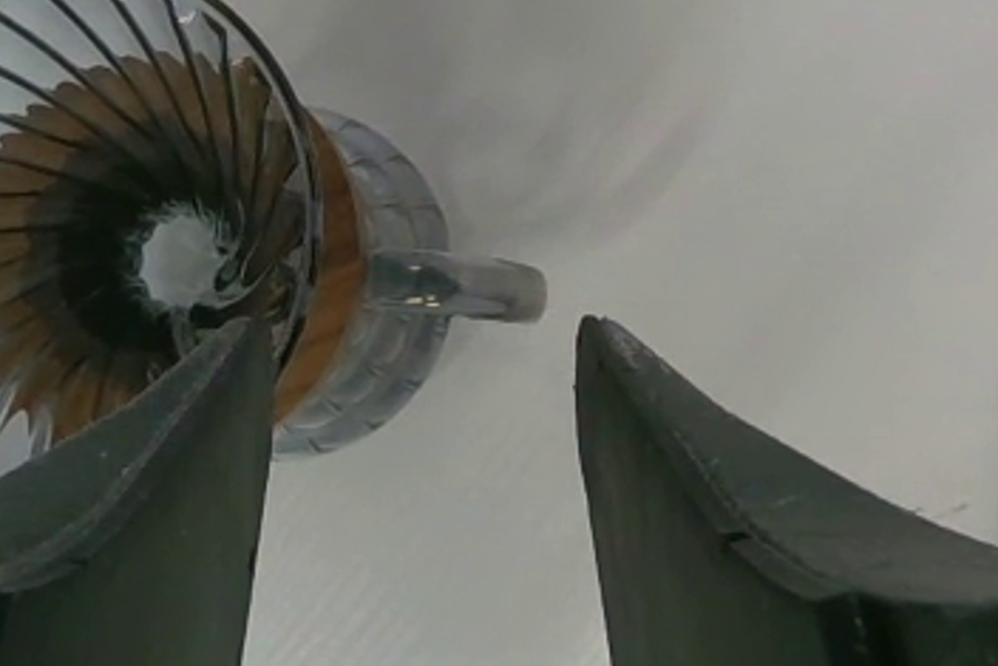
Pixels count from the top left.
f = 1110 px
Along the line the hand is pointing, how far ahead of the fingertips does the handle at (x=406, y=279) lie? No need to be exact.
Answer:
Around 3 in.
